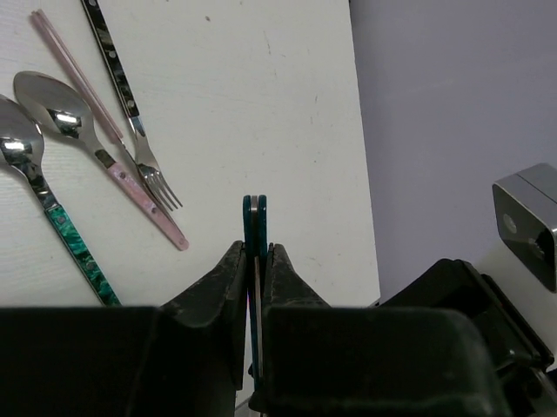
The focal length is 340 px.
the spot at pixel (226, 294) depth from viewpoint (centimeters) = 8.7
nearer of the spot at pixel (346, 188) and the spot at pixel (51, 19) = spot at pixel (51, 19)
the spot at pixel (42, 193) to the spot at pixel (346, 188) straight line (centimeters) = 50.2
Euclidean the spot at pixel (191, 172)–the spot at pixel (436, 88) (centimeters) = 53.7
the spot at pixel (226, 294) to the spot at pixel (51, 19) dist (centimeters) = 32.4
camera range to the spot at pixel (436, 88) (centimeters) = 66.6
